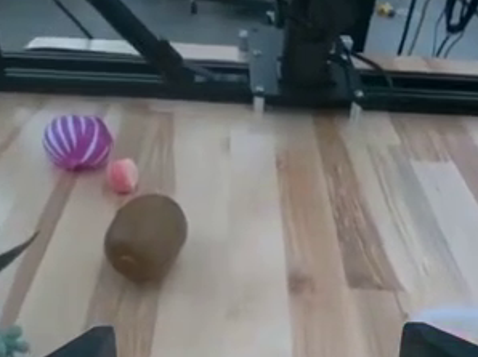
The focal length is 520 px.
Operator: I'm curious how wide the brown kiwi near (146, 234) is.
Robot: roughly 48 mm
